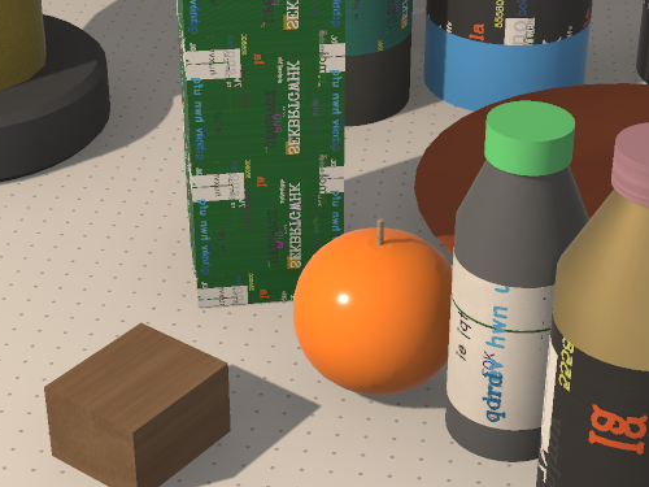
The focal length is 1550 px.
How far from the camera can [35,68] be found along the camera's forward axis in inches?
30.24

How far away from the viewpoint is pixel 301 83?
60.6 cm

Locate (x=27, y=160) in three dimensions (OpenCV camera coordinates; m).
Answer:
(-0.142, -0.040, 0.744)

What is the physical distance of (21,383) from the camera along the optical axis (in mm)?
611

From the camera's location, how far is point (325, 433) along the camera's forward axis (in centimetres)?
58.4

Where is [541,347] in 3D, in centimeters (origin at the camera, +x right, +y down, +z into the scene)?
(7.7, 3.7, 54.3)

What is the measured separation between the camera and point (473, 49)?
0.79m

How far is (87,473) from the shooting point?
22.17 inches

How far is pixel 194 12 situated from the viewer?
1.917ft

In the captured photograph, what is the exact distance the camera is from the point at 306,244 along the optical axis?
645 millimetres

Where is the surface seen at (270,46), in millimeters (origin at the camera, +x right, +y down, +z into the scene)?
(-21, -76, 596)

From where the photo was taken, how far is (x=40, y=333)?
0.64 meters
